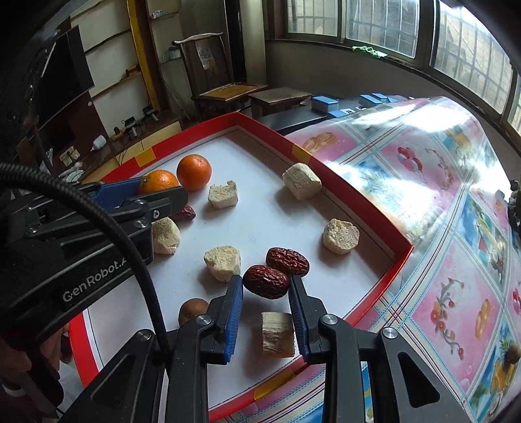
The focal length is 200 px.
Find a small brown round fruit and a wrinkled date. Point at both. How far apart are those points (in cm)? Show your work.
Small brown round fruit: at (194, 307), depth ≈ 10.7 cm
Wrinkled date: at (270, 284), depth ≈ 11.5 cm
Difference across the image ≈ 4.7 cm
Depth difference = 11.5 - 10.7 = 0.8 cm
Distance = √(difference across the image² + depth difference²) = √(4.7² + 0.8²) = 4.8 cm
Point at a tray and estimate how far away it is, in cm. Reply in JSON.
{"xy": [243, 150], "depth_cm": 22.4}
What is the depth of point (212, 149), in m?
0.23
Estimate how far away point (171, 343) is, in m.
0.07
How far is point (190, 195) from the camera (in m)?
0.18
